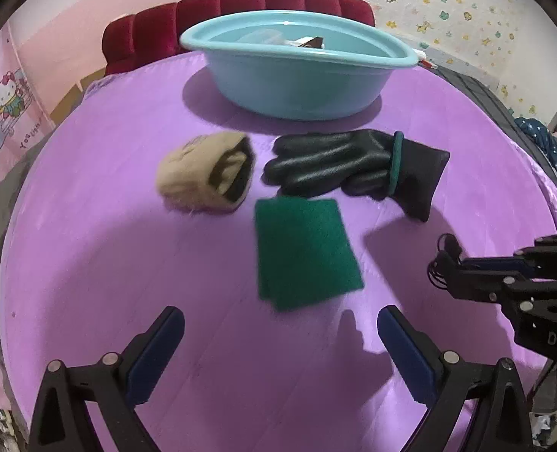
sensor-to-light blue basin near 298,80 distance: 0.17 meters
the rolled beige sock near 206,172 depth (from camera): 0.13 meters
spatial distance the light blue basin near 298,80 to the rolled beige sock near 206,172: 0.11 meters
distance camera to the black rubber glove near 351,165: 0.17 meters
lens-to-earbuds near 444,252 distance: 0.12 meters
